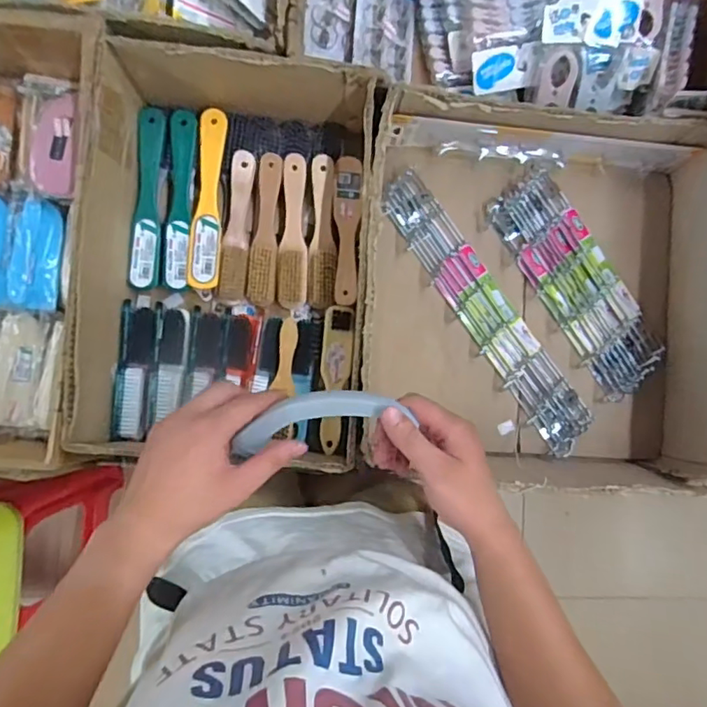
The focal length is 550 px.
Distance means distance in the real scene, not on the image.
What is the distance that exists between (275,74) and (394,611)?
0.58 metres

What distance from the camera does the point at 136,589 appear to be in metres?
0.40

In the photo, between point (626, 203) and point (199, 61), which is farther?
point (626, 203)

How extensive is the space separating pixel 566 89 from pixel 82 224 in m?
0.60

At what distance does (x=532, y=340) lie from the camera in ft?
2.39

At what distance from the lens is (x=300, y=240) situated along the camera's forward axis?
0.73 meters

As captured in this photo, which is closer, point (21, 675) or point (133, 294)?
point (21, 675)

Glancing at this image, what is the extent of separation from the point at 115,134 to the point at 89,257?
0.535 feet

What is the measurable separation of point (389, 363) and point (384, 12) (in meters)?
0.47

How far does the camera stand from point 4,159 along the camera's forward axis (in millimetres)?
722

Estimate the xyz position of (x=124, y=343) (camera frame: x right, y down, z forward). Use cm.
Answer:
(-27.8, -1.2, 69.6)

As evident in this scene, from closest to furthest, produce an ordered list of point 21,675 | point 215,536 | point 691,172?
point 21,675
point 215,536
point 691,172

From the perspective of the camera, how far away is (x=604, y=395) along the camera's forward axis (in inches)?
28.70

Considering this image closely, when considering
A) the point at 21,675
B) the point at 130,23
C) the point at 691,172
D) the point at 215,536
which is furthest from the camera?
the point at 691,172

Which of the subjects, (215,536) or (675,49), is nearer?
(215,536)

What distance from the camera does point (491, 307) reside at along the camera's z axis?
728mm

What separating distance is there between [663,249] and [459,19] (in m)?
0.42

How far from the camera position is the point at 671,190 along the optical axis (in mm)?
755

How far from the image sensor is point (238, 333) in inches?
28.07

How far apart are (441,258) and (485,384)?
18.0cm

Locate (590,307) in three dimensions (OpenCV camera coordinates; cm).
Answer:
(32.8, -6.3, 73.2)

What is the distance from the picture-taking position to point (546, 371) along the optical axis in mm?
727

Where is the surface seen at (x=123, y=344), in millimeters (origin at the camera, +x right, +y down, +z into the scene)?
(-279, -10, 696)
